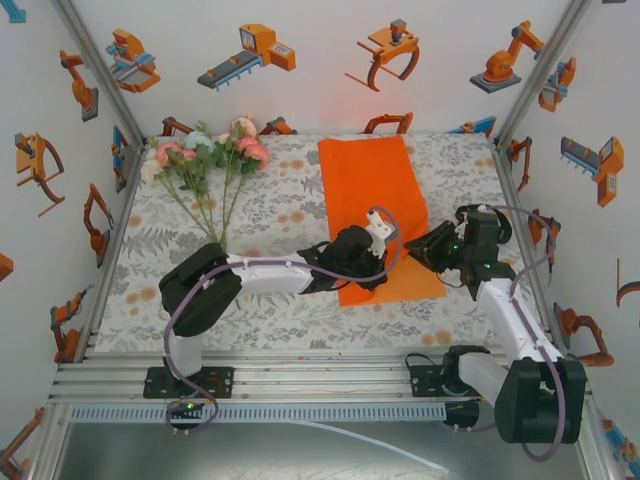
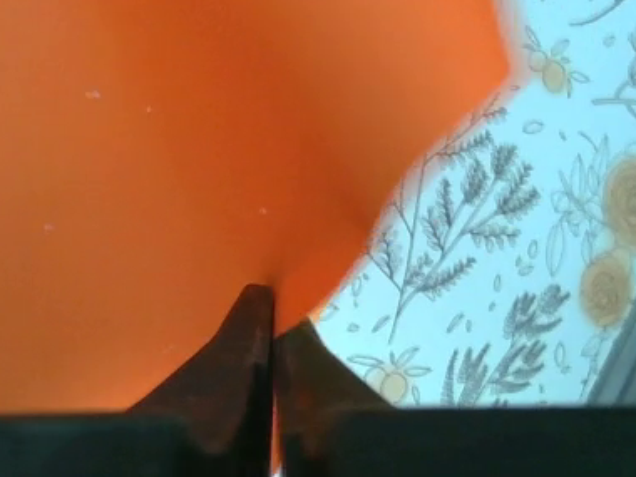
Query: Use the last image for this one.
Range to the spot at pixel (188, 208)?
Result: Estimated at 19.1 centimetres.
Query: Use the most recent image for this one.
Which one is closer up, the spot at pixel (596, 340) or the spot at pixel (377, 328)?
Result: The spot at pixel (377, 328).
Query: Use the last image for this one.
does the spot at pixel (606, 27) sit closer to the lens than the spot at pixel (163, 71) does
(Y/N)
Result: N
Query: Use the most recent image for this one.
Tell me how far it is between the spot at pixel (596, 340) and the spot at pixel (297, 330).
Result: I'd say 19.5 centimetres.
